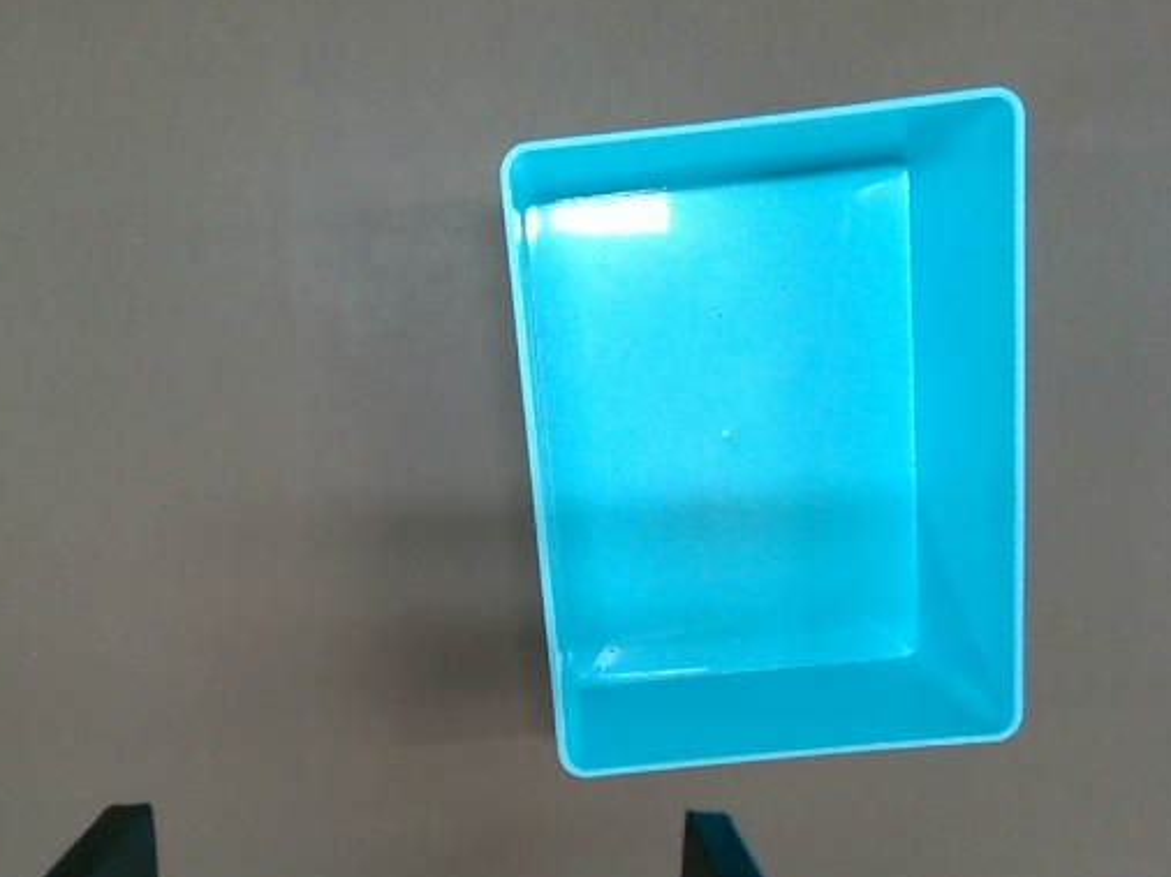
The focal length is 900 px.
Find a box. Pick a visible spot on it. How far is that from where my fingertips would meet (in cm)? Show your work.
Where the fingertips would meet: at (428, 834), depth: about 16.4 cm
Box: at (968, 413), depth: about 47.1 cm
Ahead = object depth - fingertip depth = 47.1 - 16.4 = 30.7 cm
Right of the fingertips: about 26.6 cm
Down from the fingertips: about -11.0 cm
Straight-line distance = sqrt(ahead^2 + right^2 + down^2) = sqrt(30.7^2 + 26.6^2 + (-11.0)^2) = 42.1 cm
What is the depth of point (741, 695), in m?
0.531
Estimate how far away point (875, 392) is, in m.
0.526
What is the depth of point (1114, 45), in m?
0.490
